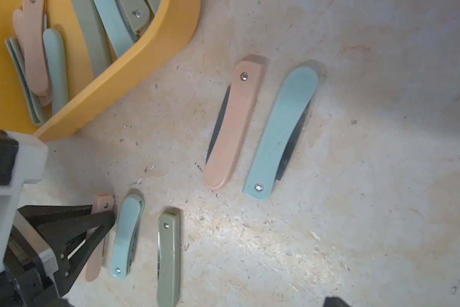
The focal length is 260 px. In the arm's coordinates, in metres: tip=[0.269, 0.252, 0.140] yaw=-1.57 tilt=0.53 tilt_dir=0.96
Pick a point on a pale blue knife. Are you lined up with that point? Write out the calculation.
Pale blue knife: at (278, 140)
Spot straight below the gripper: (267, 201)
Gap right in the image ≈ 0.006 m
Gap up in the image ≈ 0.045 m
Image right, in the arm's axes = (cos(yaw), sin(yaw)) = (cos(-1.57), sin(-1.57)) = (0.001, -1.000)
Image up, in the arm's axes = (-sin(yaw), cos(yaw)) = (1.000, 0.001)
Move = gap right · image right + gap up · image up = 0.006 · (0.001, -1.000) + 0.045 · (1.000, 0.001) = (0.045, -0.006) m
New position = tip + move = (0.269, 0.252) + (0.045, -0.006) = (0.314, 0.246) m
Length of the move = √(0.045² + (-0.006)²) = 0.045 m
Lined up (within 0.02 m)? 0.045 ≥ 0.02, so no
